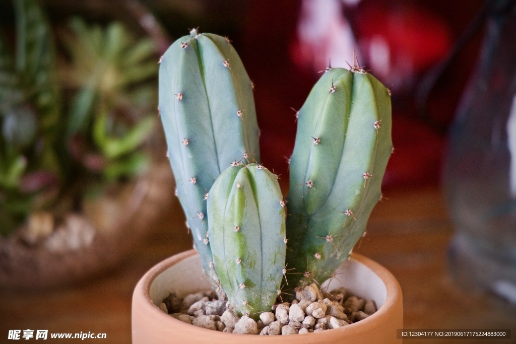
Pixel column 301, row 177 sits 27.1 cm from the camera.
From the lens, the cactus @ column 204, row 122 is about 26.8 cm away.
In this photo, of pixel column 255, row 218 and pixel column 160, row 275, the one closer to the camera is pixel column 255, row 218.
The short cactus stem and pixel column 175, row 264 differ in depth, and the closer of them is the short cactus stem.
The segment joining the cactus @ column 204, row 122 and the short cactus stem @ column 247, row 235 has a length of 4.4 cm.
